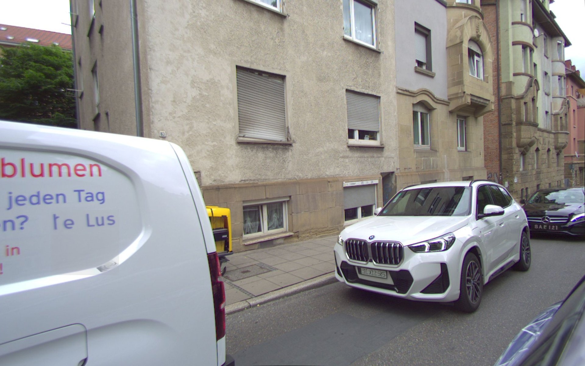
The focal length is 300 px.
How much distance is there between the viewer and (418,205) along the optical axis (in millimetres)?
6015

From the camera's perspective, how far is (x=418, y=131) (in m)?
12.8

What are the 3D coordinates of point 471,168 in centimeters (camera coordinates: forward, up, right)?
(1518, 52, 918)

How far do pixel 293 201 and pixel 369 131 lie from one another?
4289 millimetres

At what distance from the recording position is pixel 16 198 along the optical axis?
102cm

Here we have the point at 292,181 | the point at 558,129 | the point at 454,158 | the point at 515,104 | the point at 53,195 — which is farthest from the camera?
the point at 558,129

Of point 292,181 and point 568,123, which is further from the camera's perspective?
point 568,123

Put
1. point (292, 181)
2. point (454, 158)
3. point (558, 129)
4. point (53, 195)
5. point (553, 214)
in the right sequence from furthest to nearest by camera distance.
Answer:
1. point (558, 129)
2. point (454, 158)
3. point (553, 214)
4. point (292, 181)
5. point (53, 195)

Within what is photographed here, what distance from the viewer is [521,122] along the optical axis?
2008 cm

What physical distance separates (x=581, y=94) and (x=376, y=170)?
46432mm

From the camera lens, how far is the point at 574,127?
112ft

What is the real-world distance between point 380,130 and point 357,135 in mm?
1537

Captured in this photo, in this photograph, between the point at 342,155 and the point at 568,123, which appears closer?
the point at 342,155

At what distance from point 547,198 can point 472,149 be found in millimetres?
5920

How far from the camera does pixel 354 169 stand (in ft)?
31.2

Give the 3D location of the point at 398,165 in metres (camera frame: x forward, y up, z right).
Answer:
(11.10, 0.50, 4.03)

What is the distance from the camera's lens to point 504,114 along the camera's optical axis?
791 inches

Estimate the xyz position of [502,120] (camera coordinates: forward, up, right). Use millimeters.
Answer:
(20223, 3810, 14297)

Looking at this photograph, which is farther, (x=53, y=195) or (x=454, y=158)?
(x=454, y=158)

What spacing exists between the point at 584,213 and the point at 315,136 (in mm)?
7404

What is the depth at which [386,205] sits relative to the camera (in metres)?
5.50

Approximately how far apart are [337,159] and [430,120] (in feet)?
21.7

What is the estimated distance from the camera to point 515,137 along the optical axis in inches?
781
